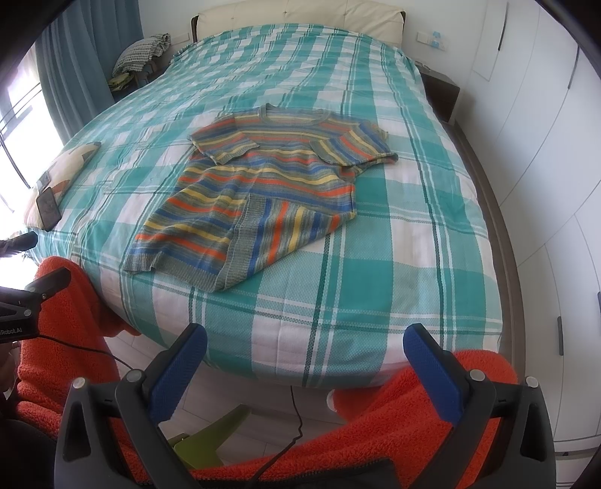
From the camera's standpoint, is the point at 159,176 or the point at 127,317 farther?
the point at 159,176

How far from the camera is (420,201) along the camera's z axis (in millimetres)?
365

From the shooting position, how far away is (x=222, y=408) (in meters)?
0.590

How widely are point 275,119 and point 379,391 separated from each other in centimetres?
61.6

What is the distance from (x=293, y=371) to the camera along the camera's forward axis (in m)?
0.291

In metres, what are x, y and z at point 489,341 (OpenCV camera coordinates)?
(0.300, 0.133, 0.264)

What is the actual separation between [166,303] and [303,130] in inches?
17.76

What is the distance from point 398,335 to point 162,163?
59.7 cm

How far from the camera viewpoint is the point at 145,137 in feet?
1.695

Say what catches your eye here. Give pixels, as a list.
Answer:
- cable [294,441]

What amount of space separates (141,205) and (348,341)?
1.475 ft

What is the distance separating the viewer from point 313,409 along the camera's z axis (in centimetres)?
59.9

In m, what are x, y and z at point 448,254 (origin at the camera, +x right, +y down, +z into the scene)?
(0.227, -0.007, 0.311)

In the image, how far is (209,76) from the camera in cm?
84.8

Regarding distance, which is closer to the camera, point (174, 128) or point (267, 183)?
point (267, 183)

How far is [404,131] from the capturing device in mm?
471

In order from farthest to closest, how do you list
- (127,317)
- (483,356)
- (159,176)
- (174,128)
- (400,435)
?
(174,128), (159,176), (127,317), (483,356), (400,435)

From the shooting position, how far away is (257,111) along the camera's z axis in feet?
1.714
